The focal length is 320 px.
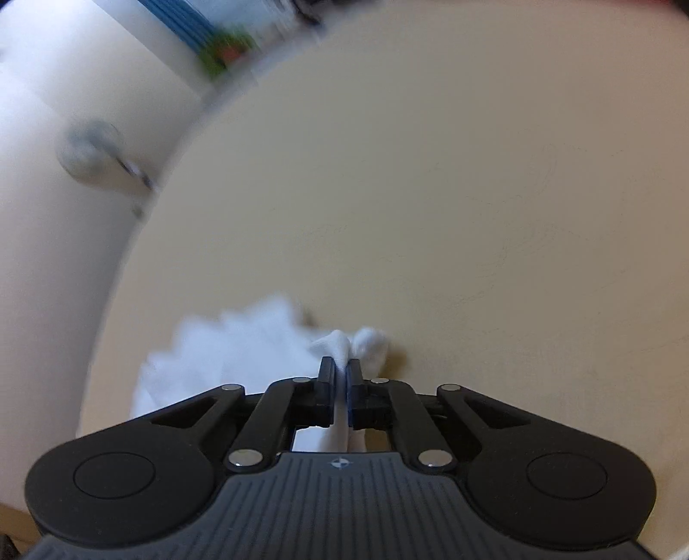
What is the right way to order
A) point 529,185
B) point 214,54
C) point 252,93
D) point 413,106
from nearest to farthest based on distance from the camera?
1. point 529,185
2. point 413,106
3. point 252,93
4. point 214,54

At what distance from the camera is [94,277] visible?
4.905ft

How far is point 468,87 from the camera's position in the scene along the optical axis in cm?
29.7

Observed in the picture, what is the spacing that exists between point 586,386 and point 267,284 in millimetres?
276

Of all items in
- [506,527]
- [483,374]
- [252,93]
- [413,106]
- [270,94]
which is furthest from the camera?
[252,93]

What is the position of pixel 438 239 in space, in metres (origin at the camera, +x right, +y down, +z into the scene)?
(0.065, -0.037, 0.223)

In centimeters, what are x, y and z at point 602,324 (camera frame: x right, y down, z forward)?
(13.9, 1.8, 13.4)

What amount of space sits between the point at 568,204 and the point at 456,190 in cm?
9.0

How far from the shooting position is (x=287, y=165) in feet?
1.377

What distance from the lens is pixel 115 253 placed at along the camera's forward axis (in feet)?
5.507

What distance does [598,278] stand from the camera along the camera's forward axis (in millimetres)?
145

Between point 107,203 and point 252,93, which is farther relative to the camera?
point 107,203

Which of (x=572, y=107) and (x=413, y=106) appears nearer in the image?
(x=572, y=107)

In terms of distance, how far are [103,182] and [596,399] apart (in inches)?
98.72

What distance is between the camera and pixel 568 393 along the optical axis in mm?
131

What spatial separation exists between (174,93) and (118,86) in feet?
1.373

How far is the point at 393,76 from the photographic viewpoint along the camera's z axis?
1.318 ft

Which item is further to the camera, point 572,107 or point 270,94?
point 270,94

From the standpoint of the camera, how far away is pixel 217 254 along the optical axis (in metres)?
0.404

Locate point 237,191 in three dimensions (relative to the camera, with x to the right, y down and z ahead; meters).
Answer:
(-0.175, -0.159, 0.477)

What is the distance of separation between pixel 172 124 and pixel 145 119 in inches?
7.95

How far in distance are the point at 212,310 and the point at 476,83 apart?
0.404m

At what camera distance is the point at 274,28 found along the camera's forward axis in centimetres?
140.5
